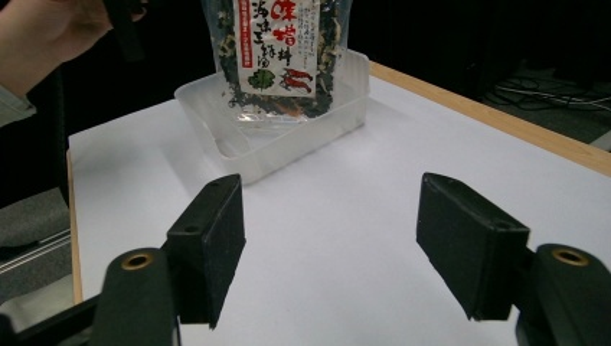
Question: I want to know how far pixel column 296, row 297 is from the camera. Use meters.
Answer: Approximately 0.270m.

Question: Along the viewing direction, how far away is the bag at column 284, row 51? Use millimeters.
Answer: About 383mm.

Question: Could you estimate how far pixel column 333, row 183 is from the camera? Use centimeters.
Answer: Approximately 36.9cm.

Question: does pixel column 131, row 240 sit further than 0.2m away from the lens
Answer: yes

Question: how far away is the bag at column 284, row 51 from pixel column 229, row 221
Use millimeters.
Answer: Around 339mm.

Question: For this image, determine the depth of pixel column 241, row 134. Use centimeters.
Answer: 40.6cm.

